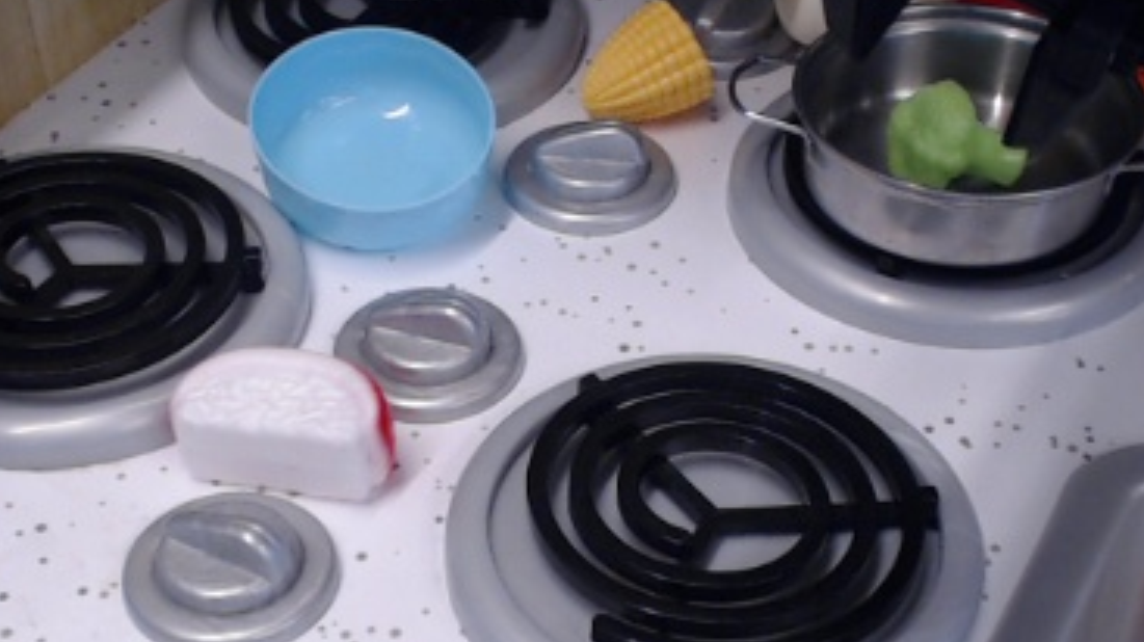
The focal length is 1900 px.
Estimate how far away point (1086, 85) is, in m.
0.438
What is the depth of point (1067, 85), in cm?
44.0
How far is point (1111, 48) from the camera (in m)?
0.433
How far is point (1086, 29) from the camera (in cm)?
42.4
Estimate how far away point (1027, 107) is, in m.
0.458
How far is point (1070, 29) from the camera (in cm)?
42.6
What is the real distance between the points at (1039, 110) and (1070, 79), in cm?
1.8
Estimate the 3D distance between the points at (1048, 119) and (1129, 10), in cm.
3.7
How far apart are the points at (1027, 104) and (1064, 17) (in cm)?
3.1
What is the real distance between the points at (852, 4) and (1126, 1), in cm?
7.3
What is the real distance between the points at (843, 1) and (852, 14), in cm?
0.4
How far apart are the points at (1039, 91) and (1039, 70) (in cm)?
0.8
